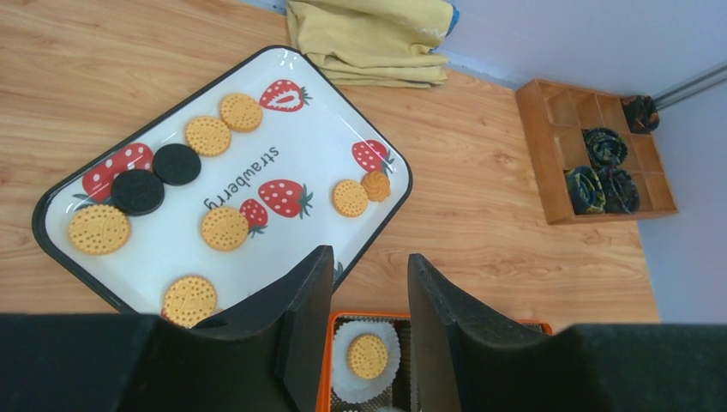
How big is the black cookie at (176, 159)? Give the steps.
Real size ≈ 4.5 cm
Opposite edges: (176, 143), (176, 184)
Size in pixels = 184 - 143 = 41 px
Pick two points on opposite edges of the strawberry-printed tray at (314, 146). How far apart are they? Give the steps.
Real size ≈ 35.7 cm
Opposite edges: (103, 296), (368, 122)
Size in pixels = √((368 - 103)² + (296 - 122)²) = 317 px
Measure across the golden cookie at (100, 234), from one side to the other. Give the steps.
Real size ≈ 4.7 cm
Opposite edges: (91, 206), (107, 252)
Size in pixels = √((107 - 91)² + (252 - 206)²) = 49 px
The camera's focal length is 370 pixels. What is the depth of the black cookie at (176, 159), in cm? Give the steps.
Distance = focal length · real size / size in pixels = 370 · 4.5 / 41 = 40.6 cm
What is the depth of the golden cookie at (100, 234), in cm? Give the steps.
Distance = focal length · real size / size in pixels = 370 · 4.7 / 49 = 35.5 cm
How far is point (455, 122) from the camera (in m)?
0.606
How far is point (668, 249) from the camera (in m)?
0.765
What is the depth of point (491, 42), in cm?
61.0
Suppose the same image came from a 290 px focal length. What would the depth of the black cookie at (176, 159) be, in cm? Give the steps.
Distance = focal length · real size / size in pixels = 290 · 4.5 / 41 = 31.8 cm
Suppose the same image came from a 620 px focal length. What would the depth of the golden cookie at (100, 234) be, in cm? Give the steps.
Distance = focal length · real size / size in pixels = 620 · 4.7 / 49 = 59.5 cm
